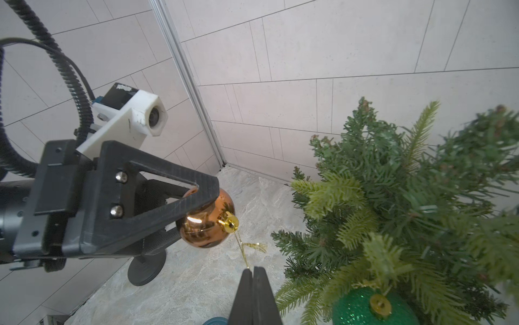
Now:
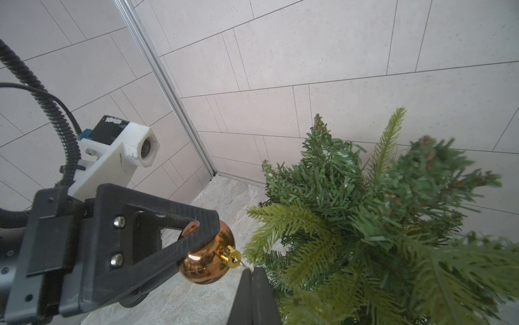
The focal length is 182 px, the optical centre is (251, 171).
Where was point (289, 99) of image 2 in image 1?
[311, 93]
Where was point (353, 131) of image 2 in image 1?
hidden
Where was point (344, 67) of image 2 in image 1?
[372, 63]
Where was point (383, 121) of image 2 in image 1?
[405, 119]
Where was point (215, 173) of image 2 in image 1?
[224, 164]
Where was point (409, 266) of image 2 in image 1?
[456, 236]
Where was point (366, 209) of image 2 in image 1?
[418, 180]
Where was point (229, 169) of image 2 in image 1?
[239, 161]
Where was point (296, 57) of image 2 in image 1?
[323, 50]
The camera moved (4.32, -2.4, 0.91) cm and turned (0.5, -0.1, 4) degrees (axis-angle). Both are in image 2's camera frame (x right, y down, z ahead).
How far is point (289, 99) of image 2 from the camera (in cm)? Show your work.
Same point in image 1: (311, 93)
Lens distortion: small
Corrected for the turn = (311, 93) rotated by (-0.5, 0.1, -4) degrees = (306, 91)
Parallax in x = 306 − 289 = 17 px
Pixels from centre = 306 − 251 = 55 px
Depth = (focal length × move right − pixels from centre × move ahead) ÷ parallax = (182 × 4.32 − 55 × 0.91) ÷ 17 = (786.24 − 50.05) ÷ 17 = 736.19 ÷ 17 = 43.3 cm
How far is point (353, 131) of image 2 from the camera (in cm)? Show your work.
Same point in image 1: hidden, so can't triangulate
Depth by eye ≈ 40.1 cm
